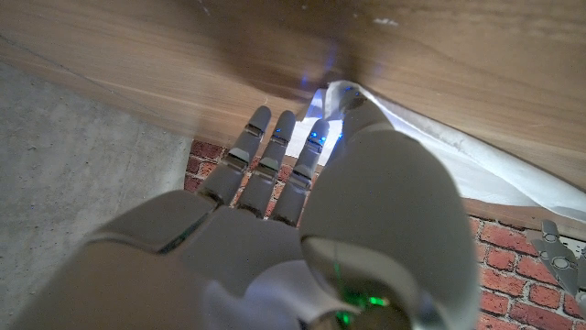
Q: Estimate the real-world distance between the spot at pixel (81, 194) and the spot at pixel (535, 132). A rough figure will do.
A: 84 centimeters
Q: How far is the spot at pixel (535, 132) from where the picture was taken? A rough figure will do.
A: 13 centimeters
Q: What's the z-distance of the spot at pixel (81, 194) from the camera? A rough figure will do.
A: 55 centimeters
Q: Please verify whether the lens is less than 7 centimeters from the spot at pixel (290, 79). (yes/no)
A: No
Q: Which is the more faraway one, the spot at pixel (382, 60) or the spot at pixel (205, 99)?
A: The spot at pixel (205, 99)
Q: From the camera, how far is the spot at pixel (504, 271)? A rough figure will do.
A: 69 centimeters
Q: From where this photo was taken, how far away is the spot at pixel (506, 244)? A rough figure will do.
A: 69 centimeters
